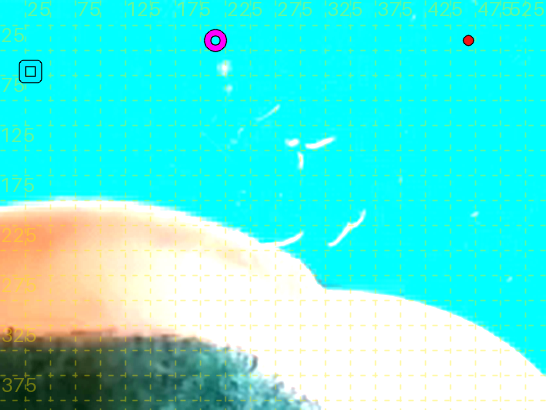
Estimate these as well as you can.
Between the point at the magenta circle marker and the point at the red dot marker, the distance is 74 millimetres.
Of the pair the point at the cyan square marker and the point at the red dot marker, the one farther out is the point at the red dot marker.
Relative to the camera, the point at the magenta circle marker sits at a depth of 244 millimetres.
